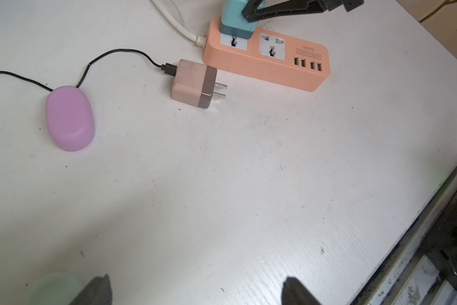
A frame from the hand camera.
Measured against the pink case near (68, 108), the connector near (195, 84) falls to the right in the image.
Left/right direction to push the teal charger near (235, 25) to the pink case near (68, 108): left.
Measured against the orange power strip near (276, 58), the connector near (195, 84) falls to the left in the image.
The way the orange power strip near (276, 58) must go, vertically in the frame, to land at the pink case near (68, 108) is down.
